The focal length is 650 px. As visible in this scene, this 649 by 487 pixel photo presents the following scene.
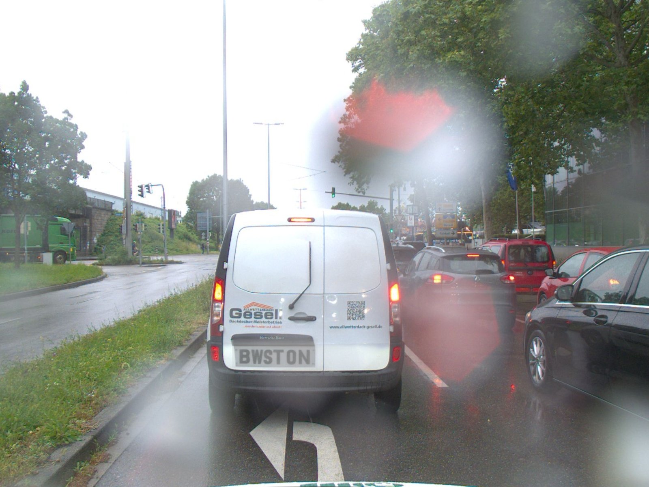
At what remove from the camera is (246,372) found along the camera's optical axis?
539cm

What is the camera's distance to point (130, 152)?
5218 cm

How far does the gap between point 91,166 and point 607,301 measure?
1150 inches

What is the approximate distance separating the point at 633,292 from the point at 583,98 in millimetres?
13797

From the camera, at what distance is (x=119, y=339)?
868 cm

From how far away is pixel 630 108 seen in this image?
60.7ft

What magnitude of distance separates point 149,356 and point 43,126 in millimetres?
27257

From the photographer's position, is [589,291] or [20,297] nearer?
[589,291]

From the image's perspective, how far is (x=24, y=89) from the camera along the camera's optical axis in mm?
30379

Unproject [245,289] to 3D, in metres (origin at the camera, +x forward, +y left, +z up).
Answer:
(5.50, 0.66, -0.37)

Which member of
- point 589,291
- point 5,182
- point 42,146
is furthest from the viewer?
point 5,182

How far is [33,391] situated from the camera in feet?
18.7

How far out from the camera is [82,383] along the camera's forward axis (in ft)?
19.7

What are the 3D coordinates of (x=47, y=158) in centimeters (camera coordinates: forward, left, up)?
(3013, 1279, 375)

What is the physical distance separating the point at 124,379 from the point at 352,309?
2340 millimetres

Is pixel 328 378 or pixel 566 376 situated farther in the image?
pixel 566 376

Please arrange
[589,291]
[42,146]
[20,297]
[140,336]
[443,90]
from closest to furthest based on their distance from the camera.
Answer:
1. [589,291]
2. [140,336]
3. [443,90]
4. [20,297]
5. [42,146]

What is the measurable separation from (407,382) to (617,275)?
2.11m

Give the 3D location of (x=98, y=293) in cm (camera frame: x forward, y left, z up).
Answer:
(2231, 773, -162)

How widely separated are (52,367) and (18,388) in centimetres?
128

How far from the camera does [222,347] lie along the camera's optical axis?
18.1 feet

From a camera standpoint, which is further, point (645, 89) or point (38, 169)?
point (38, 169)

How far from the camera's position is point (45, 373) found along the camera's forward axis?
21.4 ft
